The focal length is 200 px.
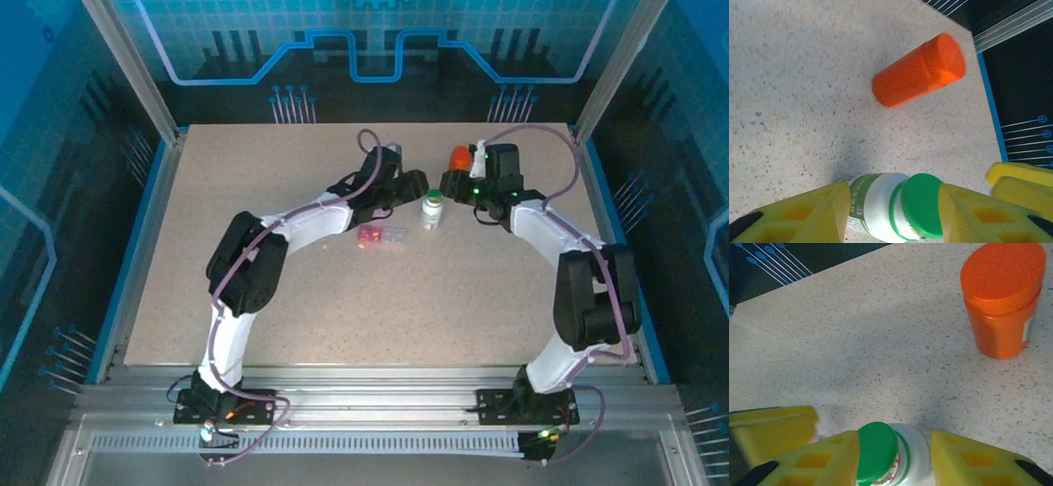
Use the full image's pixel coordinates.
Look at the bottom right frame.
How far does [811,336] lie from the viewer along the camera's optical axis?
39.0 centimetres

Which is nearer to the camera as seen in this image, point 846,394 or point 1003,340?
point 1003,340

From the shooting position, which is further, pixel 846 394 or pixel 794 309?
pixel 794 309

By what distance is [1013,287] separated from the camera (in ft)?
0.399

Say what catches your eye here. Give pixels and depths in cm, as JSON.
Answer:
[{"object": "tilted green cap", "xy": [876, 450], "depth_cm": 12.4}, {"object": "orange lid", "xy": [1002, 273], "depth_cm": 12.7}]

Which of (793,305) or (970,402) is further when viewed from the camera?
(793,305)

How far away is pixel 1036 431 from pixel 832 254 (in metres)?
0.452

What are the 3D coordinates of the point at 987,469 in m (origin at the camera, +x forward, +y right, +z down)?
(0.058, 0.028, 0.031)

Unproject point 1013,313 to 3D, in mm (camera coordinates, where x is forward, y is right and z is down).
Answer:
(135, 84, -36)

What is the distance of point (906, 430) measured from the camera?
0.503 feet

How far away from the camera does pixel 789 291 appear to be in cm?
49.9

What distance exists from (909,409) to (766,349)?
1.286ft

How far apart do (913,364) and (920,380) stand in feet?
0.081

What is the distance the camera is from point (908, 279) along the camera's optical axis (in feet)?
1.035

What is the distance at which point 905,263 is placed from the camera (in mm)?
329

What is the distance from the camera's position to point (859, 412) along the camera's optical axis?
279mm

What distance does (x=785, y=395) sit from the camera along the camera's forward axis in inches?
14.57

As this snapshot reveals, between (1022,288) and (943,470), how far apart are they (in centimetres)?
11.5
